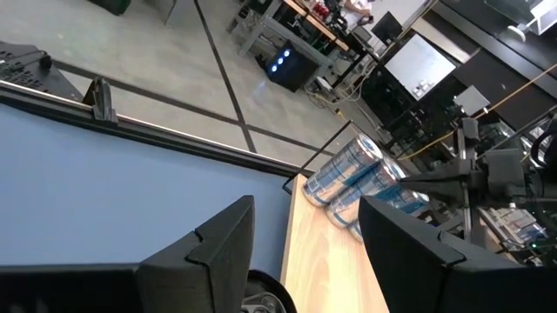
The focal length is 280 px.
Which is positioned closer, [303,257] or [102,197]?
[102,197]

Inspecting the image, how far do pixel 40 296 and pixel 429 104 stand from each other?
146.56 inches

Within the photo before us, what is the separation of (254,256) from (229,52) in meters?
2.947

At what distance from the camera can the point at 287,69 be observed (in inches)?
119.27

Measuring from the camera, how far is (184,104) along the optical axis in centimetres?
189.5

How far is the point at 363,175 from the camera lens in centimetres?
41.9

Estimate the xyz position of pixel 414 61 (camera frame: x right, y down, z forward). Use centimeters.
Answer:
(156.5, -114.6, 328.1)

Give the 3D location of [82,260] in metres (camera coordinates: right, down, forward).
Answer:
(-0.167, 0.085, 0.236)

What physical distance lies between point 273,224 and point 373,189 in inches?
6.16

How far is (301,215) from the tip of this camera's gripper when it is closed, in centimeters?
34.1

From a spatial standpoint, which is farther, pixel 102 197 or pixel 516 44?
pixel 516 44

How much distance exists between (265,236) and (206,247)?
0.347 metres

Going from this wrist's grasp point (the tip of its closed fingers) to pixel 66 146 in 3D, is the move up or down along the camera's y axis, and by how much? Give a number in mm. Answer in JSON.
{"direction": "up", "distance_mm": 33}

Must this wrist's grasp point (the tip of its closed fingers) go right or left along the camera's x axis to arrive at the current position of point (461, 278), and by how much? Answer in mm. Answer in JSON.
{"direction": "right", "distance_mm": 25}

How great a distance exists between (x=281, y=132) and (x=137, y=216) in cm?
219.8

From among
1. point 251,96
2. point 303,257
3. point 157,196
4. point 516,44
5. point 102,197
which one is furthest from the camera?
point 516,44

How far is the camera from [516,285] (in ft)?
0.141

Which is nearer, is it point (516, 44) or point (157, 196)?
point (157, 196)

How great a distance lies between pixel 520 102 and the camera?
2.848 metres

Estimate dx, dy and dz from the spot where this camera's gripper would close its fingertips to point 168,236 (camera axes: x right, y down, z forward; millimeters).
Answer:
(-131, 64, 195)

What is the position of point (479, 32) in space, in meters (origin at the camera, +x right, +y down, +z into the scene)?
(2.238, -1.425, 3.143)

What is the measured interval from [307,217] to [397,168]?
15.5cm

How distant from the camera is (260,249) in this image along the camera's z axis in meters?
0.377

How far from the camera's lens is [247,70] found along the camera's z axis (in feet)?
9.665

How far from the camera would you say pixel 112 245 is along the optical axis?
260 millimetres

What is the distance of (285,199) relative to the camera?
1.635ft

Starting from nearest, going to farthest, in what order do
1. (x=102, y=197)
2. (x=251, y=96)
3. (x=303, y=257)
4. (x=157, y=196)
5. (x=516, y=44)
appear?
(x=102, y=197)
(x=157, y=196)
(x=303, y=257)
(x=251, y=96)
(x=516, y=44)
